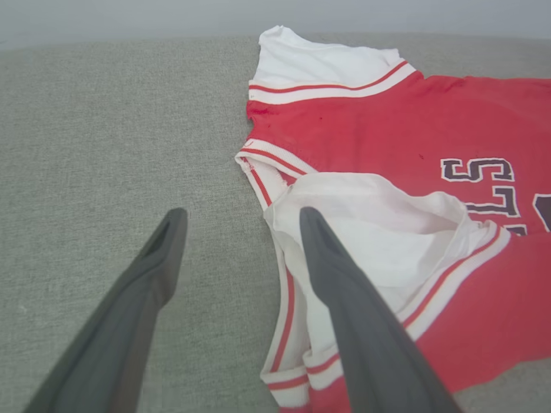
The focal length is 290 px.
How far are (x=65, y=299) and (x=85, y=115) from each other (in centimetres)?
15.1

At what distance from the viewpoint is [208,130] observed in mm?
231

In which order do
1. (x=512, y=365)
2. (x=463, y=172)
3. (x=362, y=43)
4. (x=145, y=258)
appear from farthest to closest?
(x=362, y=43) > (x=463, y=172) > (x=512, y=365) > (x=145, y=258)

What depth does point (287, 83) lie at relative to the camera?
0.254m

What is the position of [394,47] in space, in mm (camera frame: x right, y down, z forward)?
(138, -185, 332)

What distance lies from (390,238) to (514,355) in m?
0.111

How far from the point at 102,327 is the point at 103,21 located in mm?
499

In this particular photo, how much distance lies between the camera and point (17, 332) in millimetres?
149

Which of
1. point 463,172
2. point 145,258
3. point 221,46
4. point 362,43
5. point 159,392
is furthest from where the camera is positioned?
point 362,43

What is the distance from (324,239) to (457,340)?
5.93 inches

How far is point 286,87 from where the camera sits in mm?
250

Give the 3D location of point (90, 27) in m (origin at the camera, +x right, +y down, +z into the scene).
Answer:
(-0.276, -0.270, 0.393)

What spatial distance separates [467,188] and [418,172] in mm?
41

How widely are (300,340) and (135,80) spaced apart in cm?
25.7

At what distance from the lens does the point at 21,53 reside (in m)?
0.265

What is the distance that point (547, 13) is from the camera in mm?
565

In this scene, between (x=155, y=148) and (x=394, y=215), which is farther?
(x=155, y=148)

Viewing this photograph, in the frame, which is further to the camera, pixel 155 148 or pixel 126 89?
pixel 126 89

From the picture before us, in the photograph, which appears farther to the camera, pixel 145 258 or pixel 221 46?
pixel 221 46

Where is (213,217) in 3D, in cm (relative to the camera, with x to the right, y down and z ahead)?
(-4.2, 0.8, 19.5)

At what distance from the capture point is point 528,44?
1.279 feet

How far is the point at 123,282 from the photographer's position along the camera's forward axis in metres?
0.070

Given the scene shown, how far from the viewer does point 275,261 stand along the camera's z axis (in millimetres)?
188
